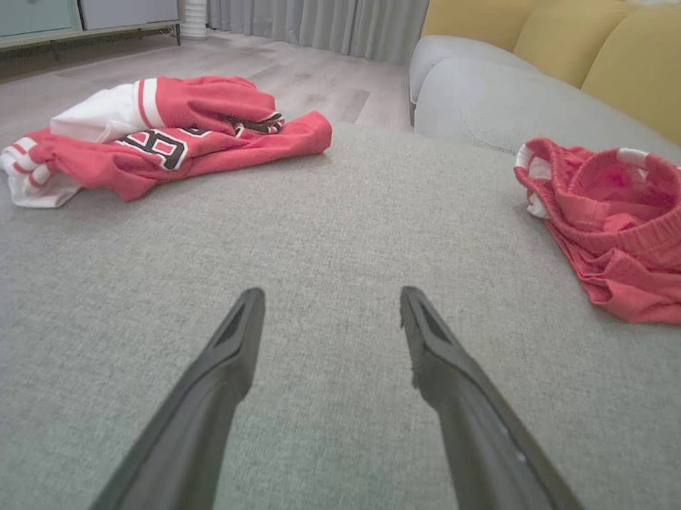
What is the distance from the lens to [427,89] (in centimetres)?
131.6

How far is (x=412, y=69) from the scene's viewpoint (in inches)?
82.90

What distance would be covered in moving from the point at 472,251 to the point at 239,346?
18.5 centimetres

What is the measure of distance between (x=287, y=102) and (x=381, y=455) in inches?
75.13

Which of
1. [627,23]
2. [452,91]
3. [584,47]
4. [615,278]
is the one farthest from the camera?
[584,47]

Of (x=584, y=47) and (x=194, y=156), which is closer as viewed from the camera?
(x=194, y=156)

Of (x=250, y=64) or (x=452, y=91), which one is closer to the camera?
(x=452, y=91)

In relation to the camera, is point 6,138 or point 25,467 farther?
point 6,138

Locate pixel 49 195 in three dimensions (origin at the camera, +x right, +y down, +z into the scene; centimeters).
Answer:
(-18.6, -3.9, 21.3)

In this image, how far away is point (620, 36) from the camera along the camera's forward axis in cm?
123.7

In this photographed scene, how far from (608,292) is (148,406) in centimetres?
24.6

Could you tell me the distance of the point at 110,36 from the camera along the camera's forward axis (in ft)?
7.79

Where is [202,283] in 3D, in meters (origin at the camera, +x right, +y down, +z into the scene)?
(-0.072, 0.015, 0.180)

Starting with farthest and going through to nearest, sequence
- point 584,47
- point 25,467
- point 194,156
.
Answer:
1. point 584,47
2. point 194,156
3. point 25,467

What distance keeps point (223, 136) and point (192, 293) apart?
0.14 m

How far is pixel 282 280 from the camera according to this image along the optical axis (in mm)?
188

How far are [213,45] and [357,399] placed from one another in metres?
3.23

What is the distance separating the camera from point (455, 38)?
214.7 centimetres

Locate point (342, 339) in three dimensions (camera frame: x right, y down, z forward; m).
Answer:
(0.001, 0.041, 0.166)

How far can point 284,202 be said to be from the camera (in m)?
0.24

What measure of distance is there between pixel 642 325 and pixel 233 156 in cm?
28.9

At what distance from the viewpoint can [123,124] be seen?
248 mm

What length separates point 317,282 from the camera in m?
0.19
